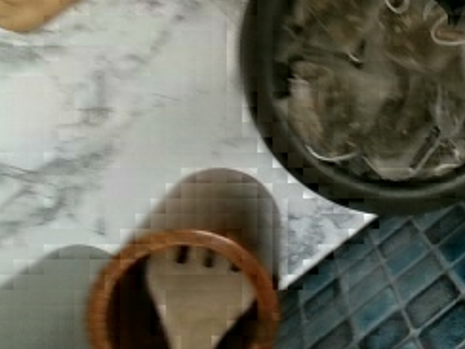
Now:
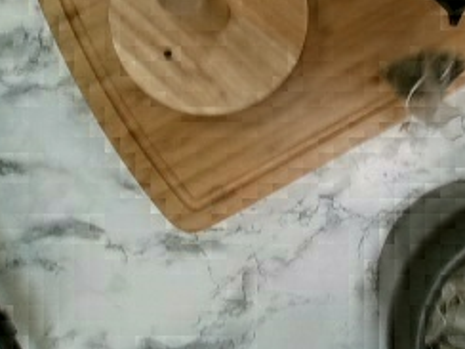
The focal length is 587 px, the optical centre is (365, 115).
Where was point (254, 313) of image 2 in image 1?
[117, 120]
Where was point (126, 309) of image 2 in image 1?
out of view
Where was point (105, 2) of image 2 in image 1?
out of view
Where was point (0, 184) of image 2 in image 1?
out of view
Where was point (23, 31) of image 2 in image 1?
out of view
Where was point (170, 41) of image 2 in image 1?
out of view
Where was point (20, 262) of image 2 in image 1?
out of view
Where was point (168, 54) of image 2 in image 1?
out of view
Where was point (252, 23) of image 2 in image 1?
out of view
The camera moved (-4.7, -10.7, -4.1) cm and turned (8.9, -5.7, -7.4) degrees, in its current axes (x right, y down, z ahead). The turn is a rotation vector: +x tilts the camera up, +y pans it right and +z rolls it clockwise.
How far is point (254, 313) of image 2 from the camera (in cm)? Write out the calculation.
Match in image 1: (117, 120)
Lens distortion: small
With the camera's turn undone = (117, 120) rotated by (-8.9, 5.7, 7.4) degrees = (177, 182)
Shift in y = 182 - 313 = -131 px
Pixels from centre = 182 - 115 = 67 px
Depth = (focal length × move down - pixels from centre × move ahead) / shift = (587 × (-10.7) - 67 × (-4.1)) / (-131) = (-6280.9 - (-274.7)) / (-131) = -6006.2 / (-131) = 45.8 cm
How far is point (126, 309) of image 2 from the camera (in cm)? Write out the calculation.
Match in image 1: out of view, so can't triangulate
Depth ≈ 46.0 cm
